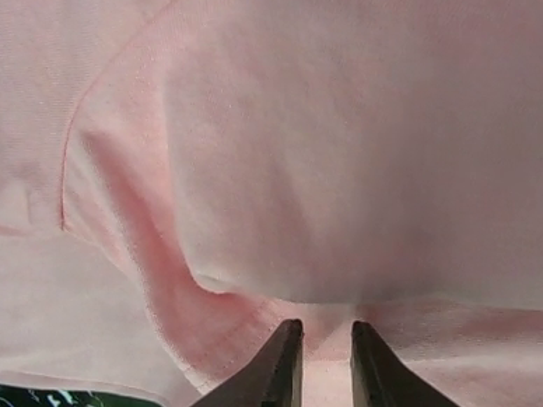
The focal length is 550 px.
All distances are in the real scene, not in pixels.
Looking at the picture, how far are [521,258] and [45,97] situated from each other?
0.13 meters

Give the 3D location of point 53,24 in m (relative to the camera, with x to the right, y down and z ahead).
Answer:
(-0.051, -0.042, 0.140)

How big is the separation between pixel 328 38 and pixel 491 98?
0.104 ft

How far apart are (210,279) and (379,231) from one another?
0.159ft

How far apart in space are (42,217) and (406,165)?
0.12 metres

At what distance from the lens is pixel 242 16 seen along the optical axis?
0.11 meters

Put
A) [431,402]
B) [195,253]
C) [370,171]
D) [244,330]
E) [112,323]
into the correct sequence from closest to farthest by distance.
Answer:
[431,402] < [370,171] < [195,253] < [244,330] < [112,323]

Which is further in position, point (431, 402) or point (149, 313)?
point (149, 313)

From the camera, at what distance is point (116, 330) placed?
225 mm

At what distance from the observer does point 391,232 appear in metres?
0.12

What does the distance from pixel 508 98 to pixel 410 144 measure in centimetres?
2.1

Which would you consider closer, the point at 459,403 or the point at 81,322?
the point at 459,403

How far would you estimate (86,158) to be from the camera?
0.16 meters

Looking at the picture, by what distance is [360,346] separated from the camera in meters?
0.12

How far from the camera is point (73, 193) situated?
0.17 m

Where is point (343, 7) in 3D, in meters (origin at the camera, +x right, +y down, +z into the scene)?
(0.013, -0.035, 0.100)

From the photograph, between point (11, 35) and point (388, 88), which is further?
point (11, 35)

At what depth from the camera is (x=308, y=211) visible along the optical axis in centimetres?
12.9

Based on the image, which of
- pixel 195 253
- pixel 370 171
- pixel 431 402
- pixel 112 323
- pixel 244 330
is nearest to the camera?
pixel 431 402

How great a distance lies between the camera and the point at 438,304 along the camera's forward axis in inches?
5.15

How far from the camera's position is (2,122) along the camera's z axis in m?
0.17

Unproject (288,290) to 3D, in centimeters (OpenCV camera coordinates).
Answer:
(0.5, 2.2, 13.8)

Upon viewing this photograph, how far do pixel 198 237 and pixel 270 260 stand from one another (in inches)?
0.77
